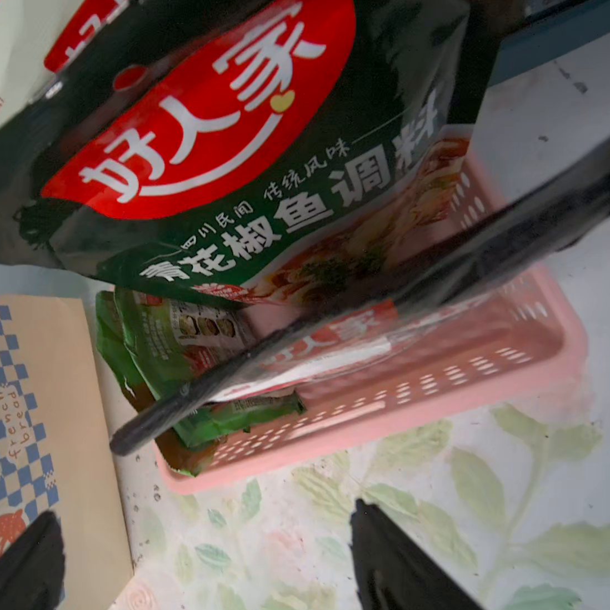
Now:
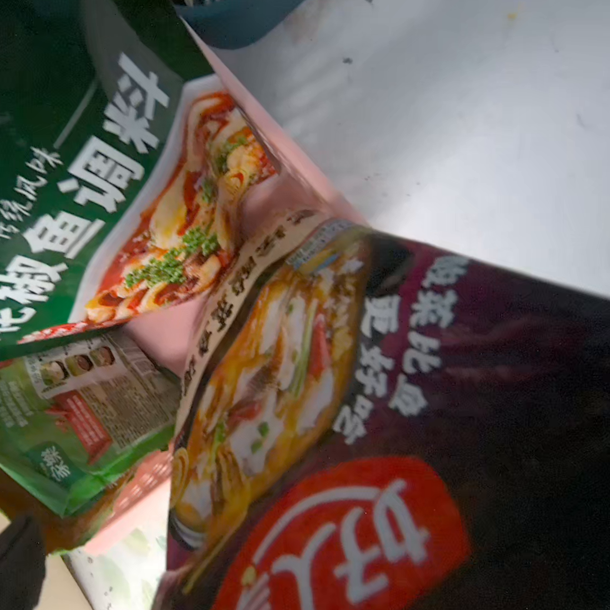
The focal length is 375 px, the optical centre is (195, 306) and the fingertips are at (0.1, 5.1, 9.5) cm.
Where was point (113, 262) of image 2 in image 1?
[308, 249]
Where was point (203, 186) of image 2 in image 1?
[405, 212]
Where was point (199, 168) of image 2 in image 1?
[412, 195]
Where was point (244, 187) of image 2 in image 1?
[413, 224]
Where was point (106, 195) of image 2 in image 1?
[352, 192]
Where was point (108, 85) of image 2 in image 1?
[415, 109]
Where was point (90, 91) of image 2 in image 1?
[405, 110]
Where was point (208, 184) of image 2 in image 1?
[407, 211]
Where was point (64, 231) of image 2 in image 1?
[304, 209]
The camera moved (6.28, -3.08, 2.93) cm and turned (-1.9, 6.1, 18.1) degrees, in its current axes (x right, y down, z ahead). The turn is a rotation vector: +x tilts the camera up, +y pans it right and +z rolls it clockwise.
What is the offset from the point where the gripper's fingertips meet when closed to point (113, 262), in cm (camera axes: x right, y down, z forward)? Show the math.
Match in image 1: (308, 249)
Lens distortion: small
Corrected for the turn = (308, 249) rotated by (1.9, -6.1, -18.1) degrees = (242, 212)
Parallax in x = 242 - 113 = 129 px
Pixels from centre = 242 - 195 = 47 px
Depth = (focal length × move right - pixels from centre × move ahead) / parallax = (375 × 6.28 - 47 × 2.93) / 129 = (2355 - 137.71) / 129 = 2217.29 / 129 = 17.2 cm
Right of the camera = (x - centre x) × depth / focal length = (113 - 195) × 17.2 / 375 = -3.8 cm
Down from the camera = (y - centre y) × depth / focal length = (262 - 306) × 17.2 / 375 = -2.0 cm
From the fingertips = (right, down, depth) - fingertips = (-3.8, -2.0, 17.2) - (0.1, 5.1, 9.5) = (-3.9, -7.1, 7.7) cm
Between the fingers? no
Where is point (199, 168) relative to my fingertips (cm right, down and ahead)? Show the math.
Match in image 1: (412, 195)
Lens distortion: small
Corrected for the turn = (412, 195) rotated by (1.9, -6.1, -18.1) degrees = (320, 133)
Parallax in x = 320 - 199 = 121 px
Pixels from centre = 320 - 195 = 125 px
Depth = (focal length × move right - pixels from centre × move ahead) / parallax = (375 × 6.28 - 125 × 2.93) / 121 = (2355 - 366.25) / 121 = 1988.75 / 121 = 16.4 cm
Right of the camera ≈ 0.1 cm
Down from the camera ≈ -5.6 cm
From the fingertips = (right, down, depth) - fingertips = (0.1, -5.6, 16.4) - (0.1, 5.1, 9.5) = (0.0, -10.7, 6.9) cm
Between the fingers? no
